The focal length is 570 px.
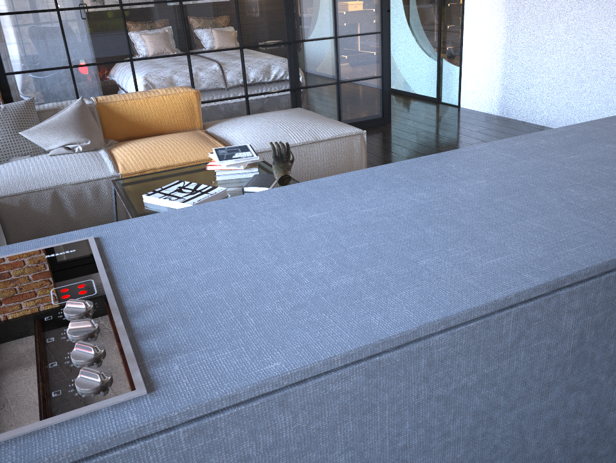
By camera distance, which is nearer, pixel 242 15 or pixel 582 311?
pixel 582 311

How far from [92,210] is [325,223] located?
2.39 meters

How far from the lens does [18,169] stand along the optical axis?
10.3 feet

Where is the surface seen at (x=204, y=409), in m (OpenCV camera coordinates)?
(-0.11, 0.19, 0.60)

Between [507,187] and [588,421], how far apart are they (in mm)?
453

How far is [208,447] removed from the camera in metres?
0.62

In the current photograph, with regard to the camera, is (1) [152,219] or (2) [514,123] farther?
(2) [514,123]

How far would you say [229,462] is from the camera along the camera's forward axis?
0.64 metres

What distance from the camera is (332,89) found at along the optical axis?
4990 millimetres

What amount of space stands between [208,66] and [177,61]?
0.24 meters

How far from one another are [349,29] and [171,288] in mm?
4449

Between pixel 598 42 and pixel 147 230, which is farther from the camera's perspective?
pixel 598 42

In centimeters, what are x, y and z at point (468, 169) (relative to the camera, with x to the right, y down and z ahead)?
(35, -14, 126)

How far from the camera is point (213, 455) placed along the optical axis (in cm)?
63

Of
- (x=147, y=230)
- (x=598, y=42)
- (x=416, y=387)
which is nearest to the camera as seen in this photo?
(x=416, y=387)

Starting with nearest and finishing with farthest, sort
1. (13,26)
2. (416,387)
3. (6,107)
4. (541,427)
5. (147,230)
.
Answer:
(416,387)
(541,427)
(147,230)
(6,107)
(13,26)

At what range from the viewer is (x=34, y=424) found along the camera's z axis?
582mm

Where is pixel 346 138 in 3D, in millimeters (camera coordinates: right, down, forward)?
(252, -598, 3691)

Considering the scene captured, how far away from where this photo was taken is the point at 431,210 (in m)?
1.05

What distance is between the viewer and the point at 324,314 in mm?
745

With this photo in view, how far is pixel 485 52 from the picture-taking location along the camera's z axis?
5.35 m

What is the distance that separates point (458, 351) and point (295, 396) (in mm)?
235

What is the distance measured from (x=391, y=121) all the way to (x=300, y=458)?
16.4 ft
